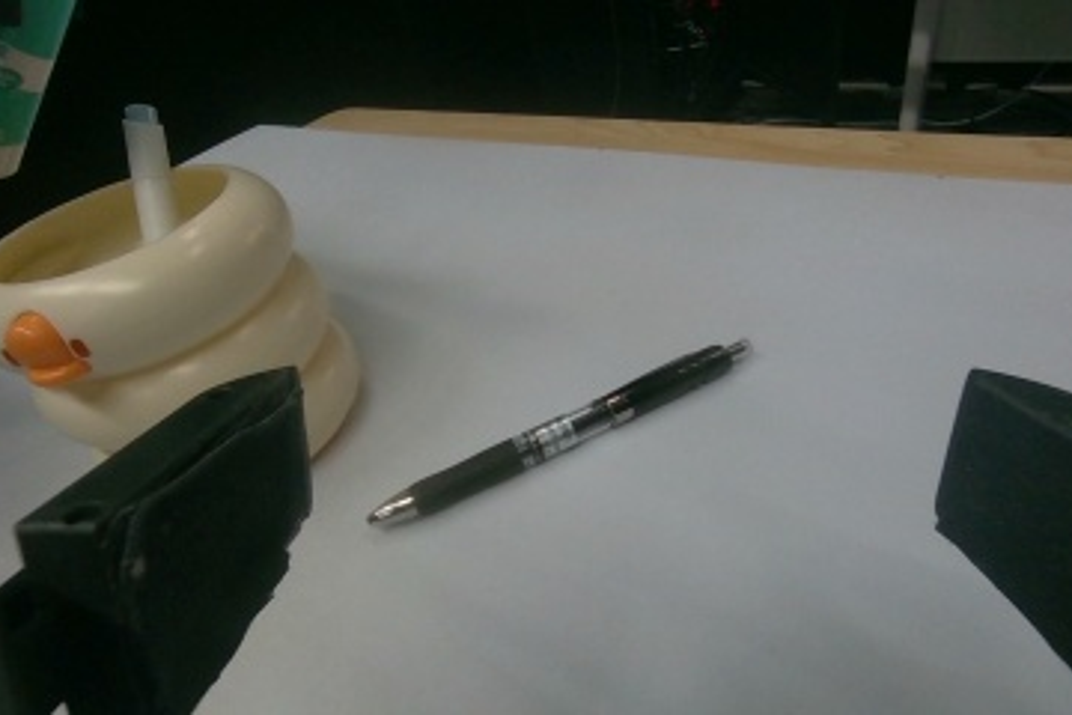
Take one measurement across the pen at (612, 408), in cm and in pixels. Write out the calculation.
Actual size: about 14.9 cm
Edge pixels: (372, 523), (749, 344)
Apparent size = sqrt((749 - 372)^2 + (523 - 344)^2) = 417 px
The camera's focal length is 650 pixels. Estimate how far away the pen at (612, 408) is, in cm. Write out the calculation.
Depth = focal length * actual size / apparent size = 650 * 14.9 / 417 = 23.2 cm
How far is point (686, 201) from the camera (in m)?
0.353
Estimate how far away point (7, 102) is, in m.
0.200
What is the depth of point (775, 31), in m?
1.734
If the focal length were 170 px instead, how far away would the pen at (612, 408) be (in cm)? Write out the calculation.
Depth = focal length * actual size / apparent size = 170 * 14.9 / 417 = 6.1 cm
